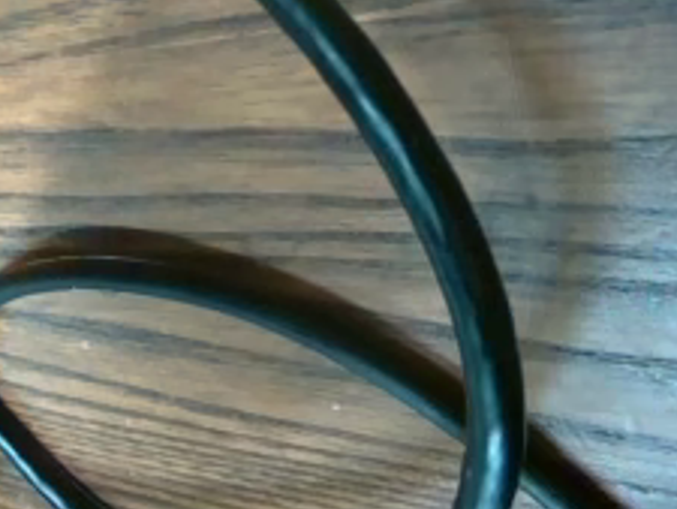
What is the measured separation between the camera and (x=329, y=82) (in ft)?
0.284

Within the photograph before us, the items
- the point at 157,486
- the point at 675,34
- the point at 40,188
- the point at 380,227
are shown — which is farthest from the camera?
the point at 157,486

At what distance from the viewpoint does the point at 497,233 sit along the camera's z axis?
96mm

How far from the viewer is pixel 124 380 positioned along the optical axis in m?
0.140

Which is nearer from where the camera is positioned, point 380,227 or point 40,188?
point 380,227

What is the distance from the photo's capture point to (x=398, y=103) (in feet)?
0.282

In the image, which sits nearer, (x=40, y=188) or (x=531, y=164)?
(x=531, y=164)

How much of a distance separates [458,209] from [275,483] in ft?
0.202

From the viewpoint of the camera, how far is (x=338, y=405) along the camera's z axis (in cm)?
12.1

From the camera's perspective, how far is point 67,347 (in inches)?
5.61

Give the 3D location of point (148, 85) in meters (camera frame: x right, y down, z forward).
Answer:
(-0.021, -0.019, 0.106)

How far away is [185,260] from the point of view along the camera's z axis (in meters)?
0.119

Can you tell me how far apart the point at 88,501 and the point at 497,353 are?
0.094 metres

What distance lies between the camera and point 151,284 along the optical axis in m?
0.122

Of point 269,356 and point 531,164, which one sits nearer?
point 531,164

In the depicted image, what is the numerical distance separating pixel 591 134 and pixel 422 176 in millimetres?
14

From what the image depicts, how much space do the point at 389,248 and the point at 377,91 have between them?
0.022 m

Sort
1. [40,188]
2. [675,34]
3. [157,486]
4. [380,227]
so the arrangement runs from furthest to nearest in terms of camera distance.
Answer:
[157,486] → [40,188] → [380,227] → [675,34]

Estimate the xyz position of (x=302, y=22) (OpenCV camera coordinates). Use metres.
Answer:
(-0.003, -0.020, 0.084)

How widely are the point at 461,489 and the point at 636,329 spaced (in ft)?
0.084

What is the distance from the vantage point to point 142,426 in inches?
5.69

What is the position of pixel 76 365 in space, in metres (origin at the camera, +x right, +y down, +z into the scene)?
(-0.039, 0.017, 0.145)
